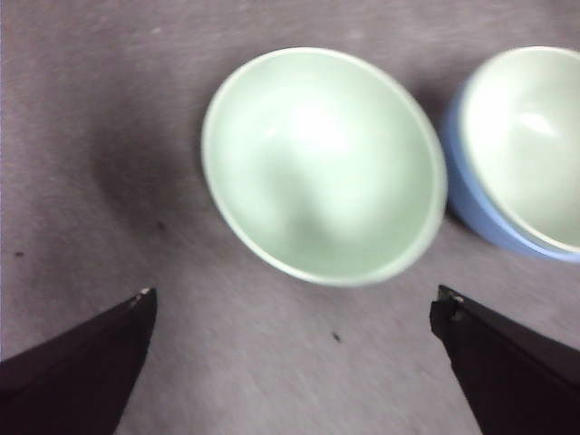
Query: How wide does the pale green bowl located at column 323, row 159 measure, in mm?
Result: 141
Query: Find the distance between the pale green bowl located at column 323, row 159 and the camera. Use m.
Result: 0.279
